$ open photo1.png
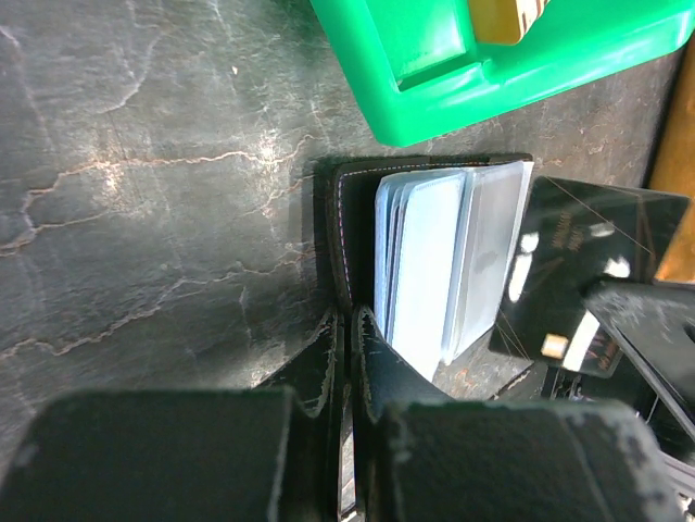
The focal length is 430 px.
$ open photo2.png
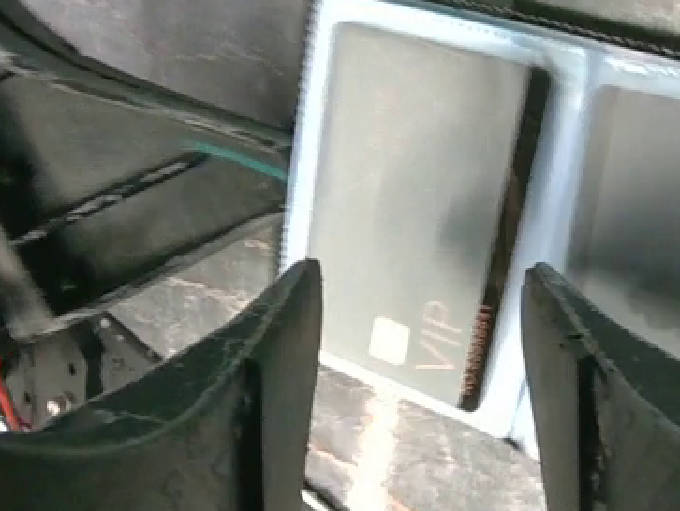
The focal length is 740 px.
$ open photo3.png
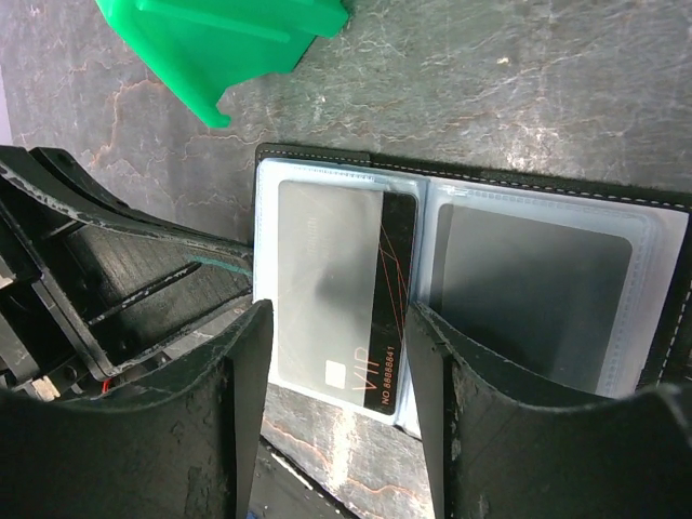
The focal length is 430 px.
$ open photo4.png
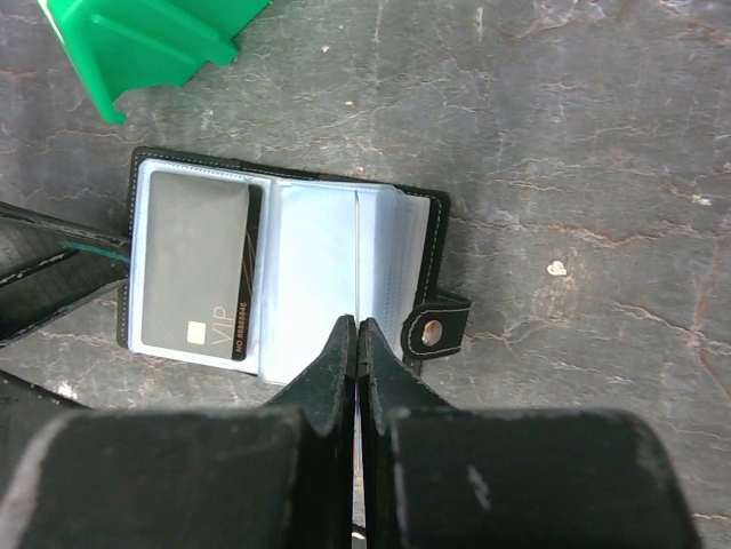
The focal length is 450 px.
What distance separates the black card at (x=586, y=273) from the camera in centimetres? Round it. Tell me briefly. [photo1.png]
The camera is 18cm from the black card at (x=586, y=273).
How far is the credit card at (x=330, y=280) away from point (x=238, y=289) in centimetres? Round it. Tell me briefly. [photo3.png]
My estimate is 5cm.
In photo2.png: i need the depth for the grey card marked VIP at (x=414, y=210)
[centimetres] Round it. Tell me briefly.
17cm, roughly.
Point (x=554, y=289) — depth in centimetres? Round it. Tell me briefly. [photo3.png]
Roughly 12cm from the viewpoint.
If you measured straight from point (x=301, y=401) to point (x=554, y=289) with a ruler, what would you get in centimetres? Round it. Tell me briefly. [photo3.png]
Straight line: 14cm.
